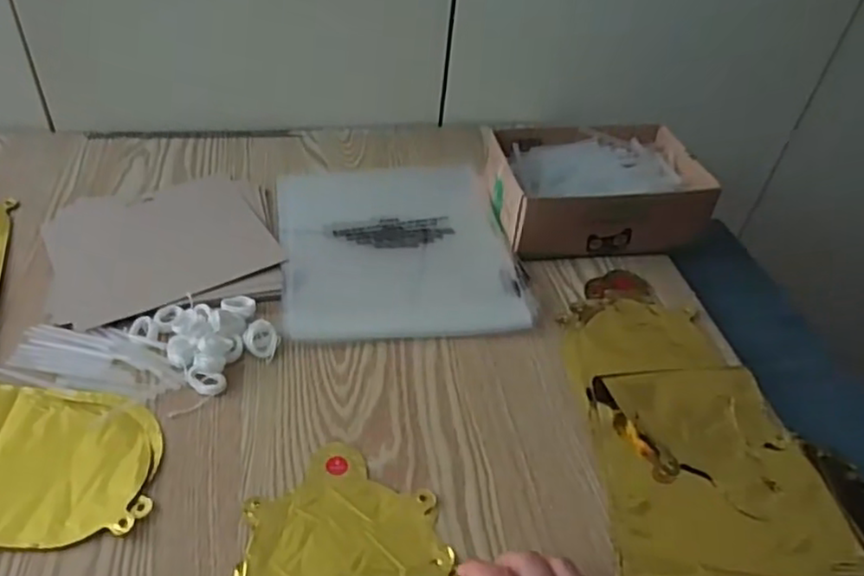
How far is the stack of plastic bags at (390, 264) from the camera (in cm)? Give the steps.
Edge pixels: (282, 295), (532, 295)
Physical span: about 23.6 cm
Span in the image = 532 - 282 = 250 px
Focal length: about 670 px
Depth = focal length * physical span / span in the image = 670 * 23.6 / 250 = 63.2 cm
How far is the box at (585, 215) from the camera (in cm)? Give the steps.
Edge pixels: (489, 193), (720, 190)
Physical span: about 22.4 cm
Span in the image = sqrt((720 - 489)^2 + (193 - 190)^2) = 231 px
Depth = focal length * physical span / span in the image = 670 * 22.4 / 231 = 65.0 cm
